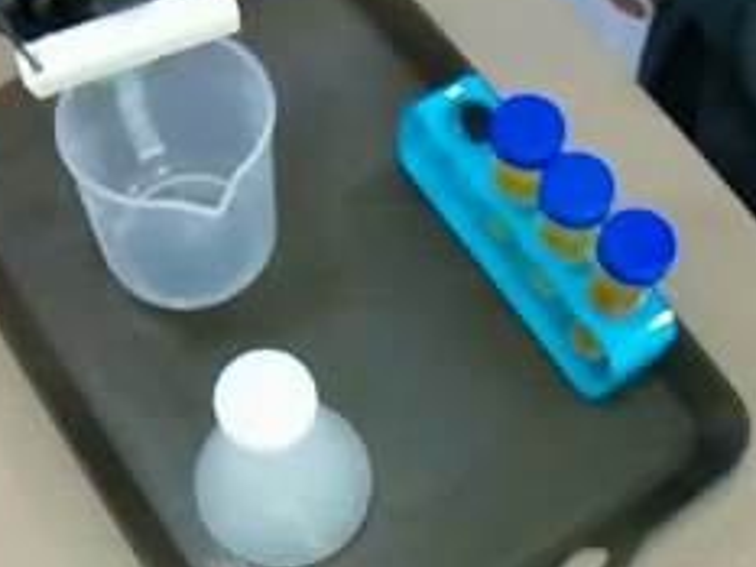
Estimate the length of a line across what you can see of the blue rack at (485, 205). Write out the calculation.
Physical span ≈ 17.2 cm
Edges: (425, 100), (642, 370)
Apparent span = √((642 − 425)² + (370 − 100)²) = 346 px
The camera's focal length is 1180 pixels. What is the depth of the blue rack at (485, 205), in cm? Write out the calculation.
Depth = focal length × physical span / apparent span = 1180 × 17.2 / 346 = 58.7 cm
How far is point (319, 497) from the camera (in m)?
0.502
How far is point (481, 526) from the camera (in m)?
0.569
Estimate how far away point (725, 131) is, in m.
0.754
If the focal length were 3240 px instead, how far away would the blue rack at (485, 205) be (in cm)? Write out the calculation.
Depth = focal length × physical span / apparent span = 3240 × 17.2 / 346 = 161.1 cm
